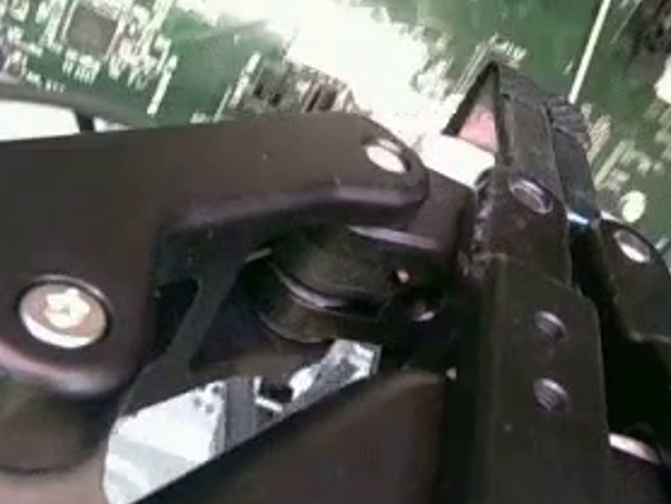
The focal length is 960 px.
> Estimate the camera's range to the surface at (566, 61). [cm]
24 centimeters.
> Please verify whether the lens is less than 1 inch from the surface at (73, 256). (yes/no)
No.
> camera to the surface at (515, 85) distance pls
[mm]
162 millimeters.
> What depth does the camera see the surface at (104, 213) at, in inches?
3 inches.
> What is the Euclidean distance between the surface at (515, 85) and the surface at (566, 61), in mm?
82 millimeters.
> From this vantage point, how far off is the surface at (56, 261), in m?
0.08 meters.
